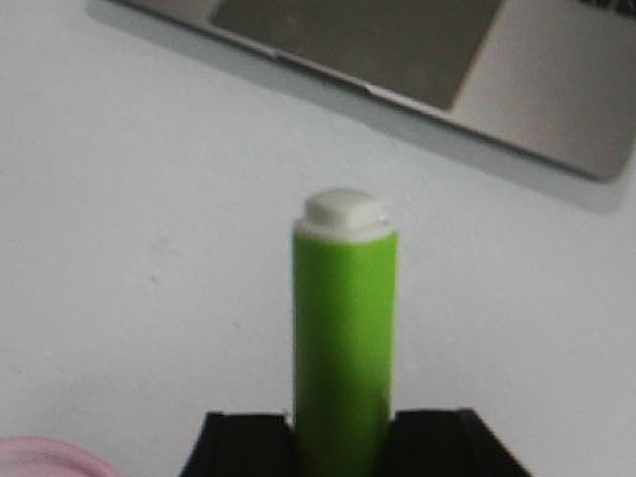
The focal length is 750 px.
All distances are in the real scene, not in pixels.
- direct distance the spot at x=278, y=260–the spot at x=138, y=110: 115 mm.
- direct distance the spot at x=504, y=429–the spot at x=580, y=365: 43 mm.
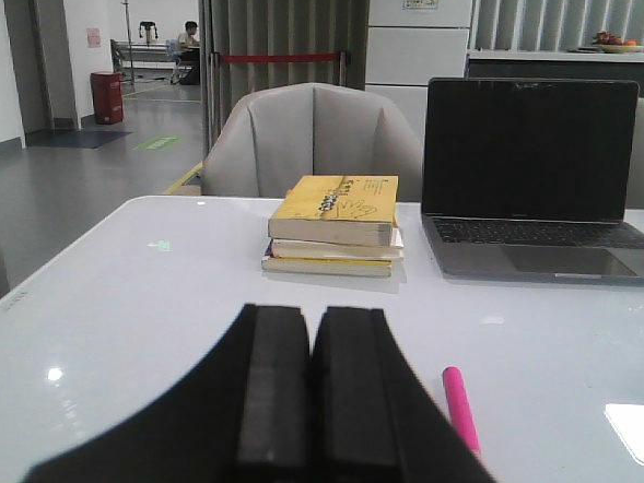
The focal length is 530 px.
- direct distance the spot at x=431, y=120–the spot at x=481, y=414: 491 mm.
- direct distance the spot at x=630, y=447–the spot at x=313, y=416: 386 mm.
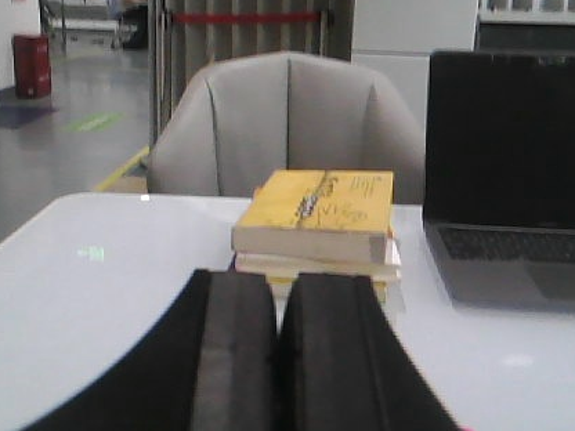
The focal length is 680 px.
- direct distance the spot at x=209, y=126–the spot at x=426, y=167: 453 mm.
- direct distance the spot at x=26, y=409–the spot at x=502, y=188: 577 mm.
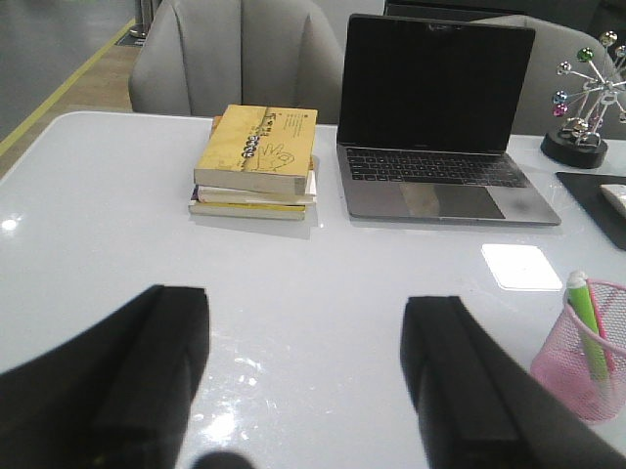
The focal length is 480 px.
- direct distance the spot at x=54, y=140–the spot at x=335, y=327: 550 mm.
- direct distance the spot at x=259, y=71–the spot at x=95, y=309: 750 mm.
